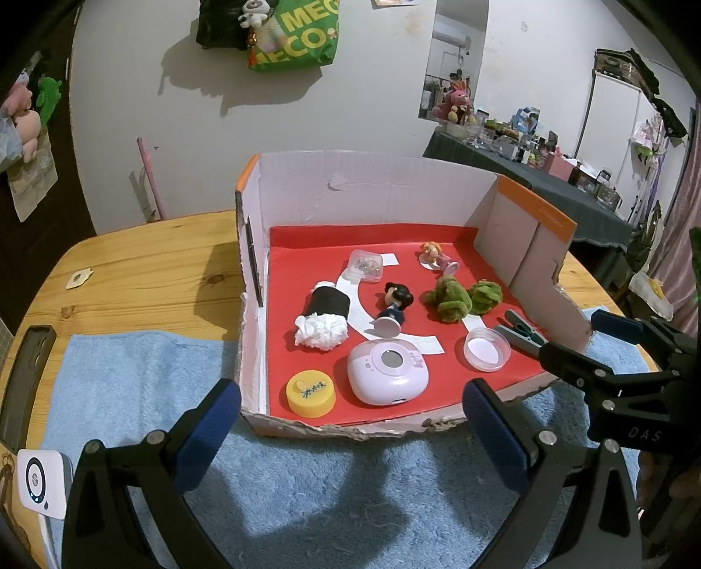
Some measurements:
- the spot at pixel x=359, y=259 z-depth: 11 inches.
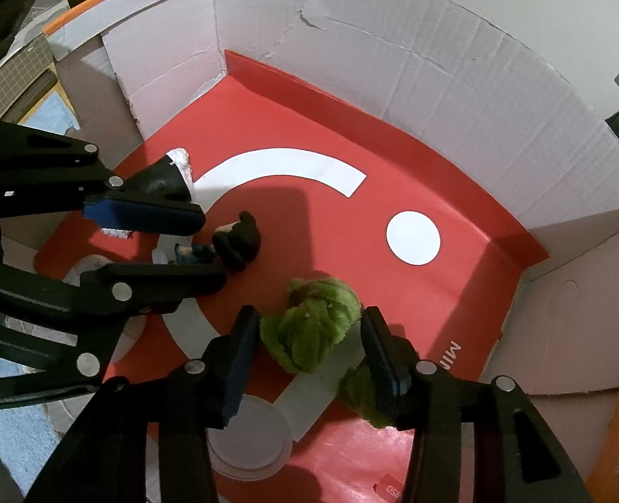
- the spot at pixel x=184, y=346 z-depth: 5 inches.
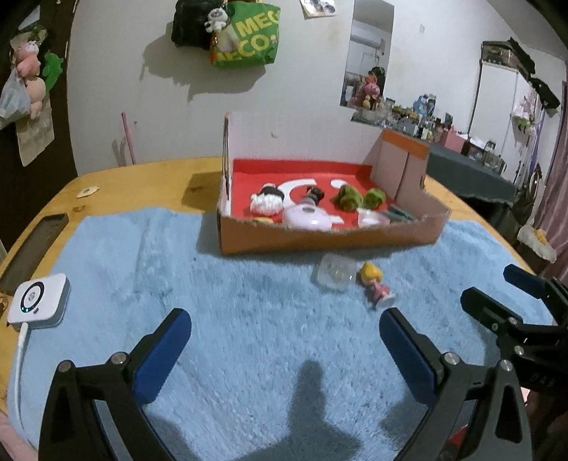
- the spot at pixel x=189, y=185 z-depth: 14 inches.
